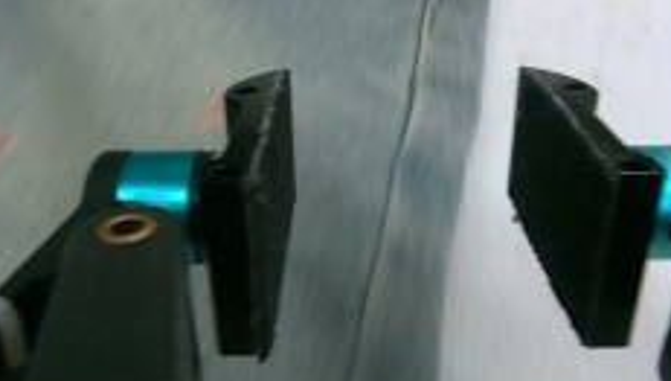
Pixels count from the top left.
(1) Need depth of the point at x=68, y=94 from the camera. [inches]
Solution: Its depth is about 7.2 in.
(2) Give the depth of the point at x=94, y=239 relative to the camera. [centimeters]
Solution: The depth is 7.3 cm.
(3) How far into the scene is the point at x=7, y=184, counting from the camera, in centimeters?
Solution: Close to 17.0 cm.
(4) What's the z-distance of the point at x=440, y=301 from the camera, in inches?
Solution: 6.3 in.
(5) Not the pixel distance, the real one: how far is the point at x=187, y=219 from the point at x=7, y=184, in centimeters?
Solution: Around 10.9 cm, point to point.
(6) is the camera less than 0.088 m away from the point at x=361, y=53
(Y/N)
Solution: N.
